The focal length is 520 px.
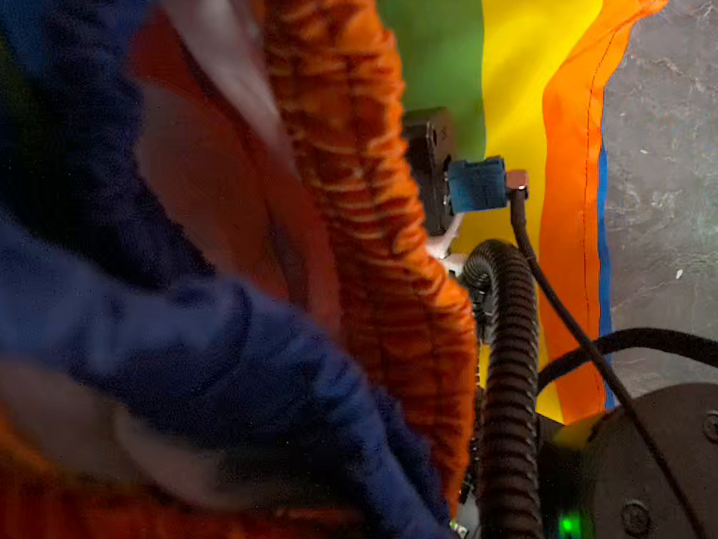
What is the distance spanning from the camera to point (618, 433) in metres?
0.11

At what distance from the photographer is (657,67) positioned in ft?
1.09

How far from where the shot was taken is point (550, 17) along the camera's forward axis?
0.28 meters

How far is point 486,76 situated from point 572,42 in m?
0.06

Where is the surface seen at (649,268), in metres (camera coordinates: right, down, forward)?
(0.214, -0.001, 0.361)

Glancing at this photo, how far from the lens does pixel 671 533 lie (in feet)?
0.35

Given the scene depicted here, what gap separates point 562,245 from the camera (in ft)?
1.04

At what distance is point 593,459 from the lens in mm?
113

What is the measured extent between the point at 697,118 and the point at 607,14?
0.13 metres

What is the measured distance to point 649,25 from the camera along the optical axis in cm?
32.5

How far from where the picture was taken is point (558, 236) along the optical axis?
1.036 ft

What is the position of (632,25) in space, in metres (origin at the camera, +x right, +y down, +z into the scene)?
(0.174, -0.145, 0.312)

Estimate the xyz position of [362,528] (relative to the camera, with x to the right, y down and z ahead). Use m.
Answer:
(0.001, 0.036, 0.078)

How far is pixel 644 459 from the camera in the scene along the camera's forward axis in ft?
0.36
